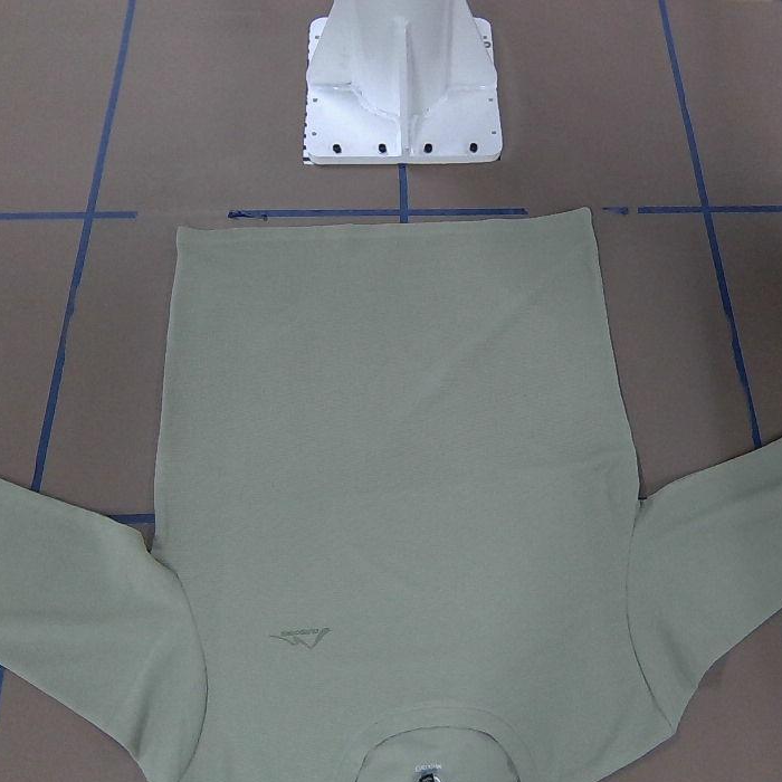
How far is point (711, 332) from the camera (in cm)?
95.0
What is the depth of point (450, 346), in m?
0.910
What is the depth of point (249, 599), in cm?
78.6
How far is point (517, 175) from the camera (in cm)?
103.4
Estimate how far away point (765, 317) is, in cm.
96.0
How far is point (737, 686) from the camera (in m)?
0.772
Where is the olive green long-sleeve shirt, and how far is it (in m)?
(392, 545), 0.810 m
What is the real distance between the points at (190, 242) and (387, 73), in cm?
32.6
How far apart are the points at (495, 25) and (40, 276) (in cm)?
72.2
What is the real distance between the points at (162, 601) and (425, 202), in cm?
57.9
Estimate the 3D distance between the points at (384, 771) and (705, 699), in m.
0.320
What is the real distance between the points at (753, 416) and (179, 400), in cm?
66.0
